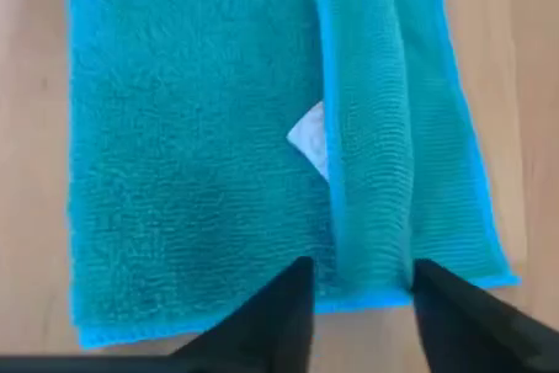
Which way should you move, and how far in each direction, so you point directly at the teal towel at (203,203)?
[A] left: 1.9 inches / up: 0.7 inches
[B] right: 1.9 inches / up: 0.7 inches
A
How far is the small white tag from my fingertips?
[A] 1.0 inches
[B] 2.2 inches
B
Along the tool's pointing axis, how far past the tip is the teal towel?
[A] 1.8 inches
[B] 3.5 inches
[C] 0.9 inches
C
